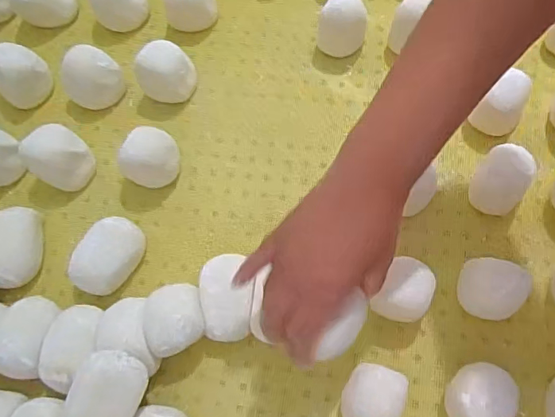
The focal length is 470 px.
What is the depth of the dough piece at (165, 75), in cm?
52.1
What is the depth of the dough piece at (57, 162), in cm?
49.6
